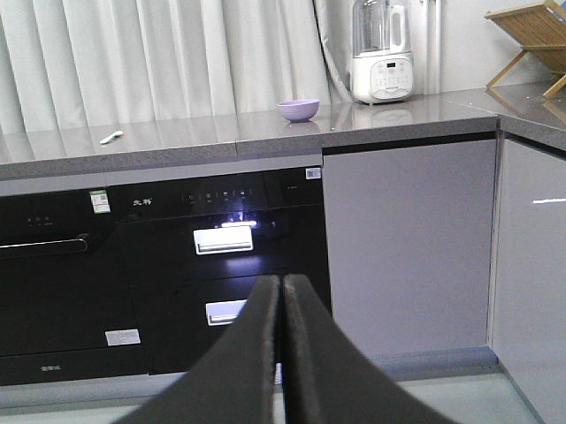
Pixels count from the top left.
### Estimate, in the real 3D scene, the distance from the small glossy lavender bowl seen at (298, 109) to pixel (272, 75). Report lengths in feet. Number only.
1.5

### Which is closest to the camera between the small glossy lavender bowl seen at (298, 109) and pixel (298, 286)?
pixel (298, 286)

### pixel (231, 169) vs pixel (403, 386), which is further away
pixel (403, 386)

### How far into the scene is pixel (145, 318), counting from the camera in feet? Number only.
4.4

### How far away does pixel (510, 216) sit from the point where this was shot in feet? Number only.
3.8

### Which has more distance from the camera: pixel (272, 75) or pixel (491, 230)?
pixel (272, 75)

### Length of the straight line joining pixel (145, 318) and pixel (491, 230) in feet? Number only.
3.4

